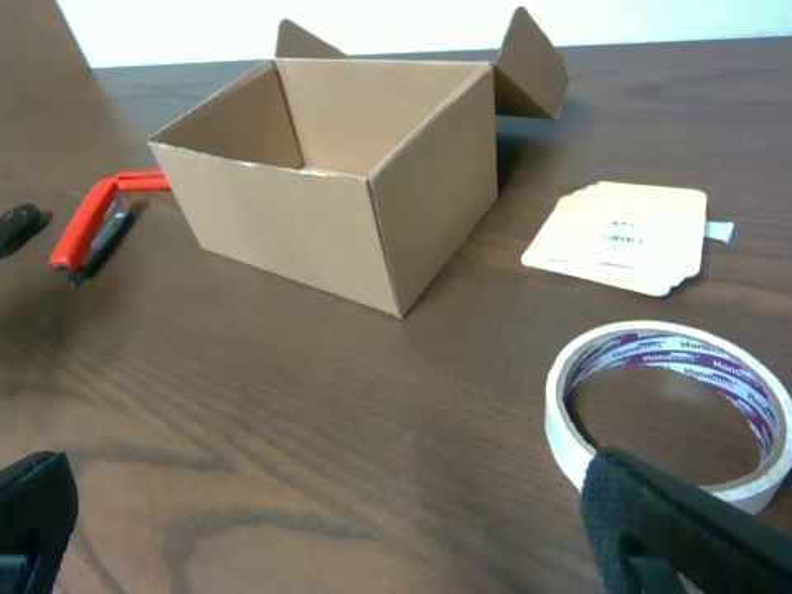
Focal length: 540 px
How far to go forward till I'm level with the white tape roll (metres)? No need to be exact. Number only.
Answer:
0.14
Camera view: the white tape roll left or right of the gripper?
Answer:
right
